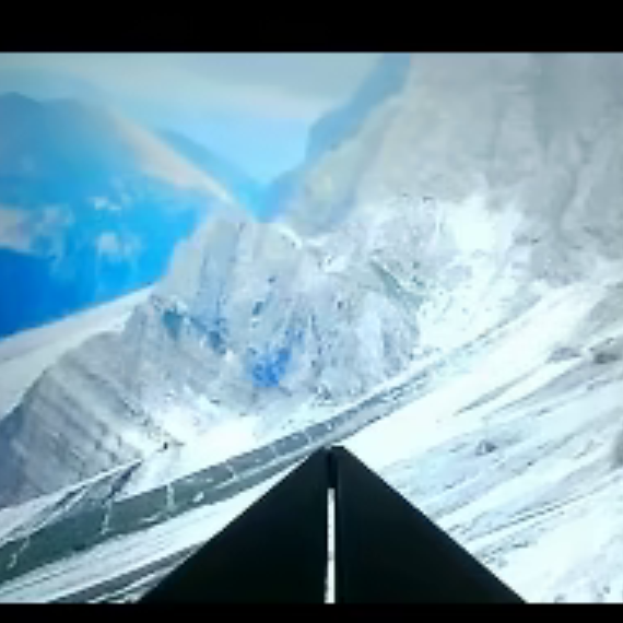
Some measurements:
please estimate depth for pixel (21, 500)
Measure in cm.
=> About 37.1 cm.
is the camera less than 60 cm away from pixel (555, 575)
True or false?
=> True.
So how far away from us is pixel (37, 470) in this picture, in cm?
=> About 37.7 cm.
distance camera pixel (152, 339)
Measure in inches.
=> About 15.5 in.
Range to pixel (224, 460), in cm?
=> About 37.2 cm.
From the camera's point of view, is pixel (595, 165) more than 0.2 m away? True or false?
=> True.
